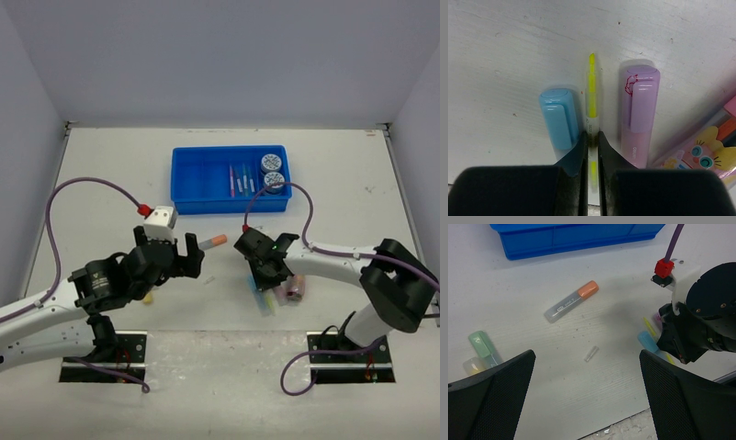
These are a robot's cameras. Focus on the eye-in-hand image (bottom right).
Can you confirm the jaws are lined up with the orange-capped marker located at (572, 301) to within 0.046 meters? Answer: No
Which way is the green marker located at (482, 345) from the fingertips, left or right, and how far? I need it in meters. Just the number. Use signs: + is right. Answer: -0.169
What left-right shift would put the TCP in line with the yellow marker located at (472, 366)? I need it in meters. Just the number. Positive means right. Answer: -0.184
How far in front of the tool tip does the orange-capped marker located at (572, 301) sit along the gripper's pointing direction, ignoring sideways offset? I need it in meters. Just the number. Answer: 0.182
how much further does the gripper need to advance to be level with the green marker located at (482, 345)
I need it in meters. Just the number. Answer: 0.090
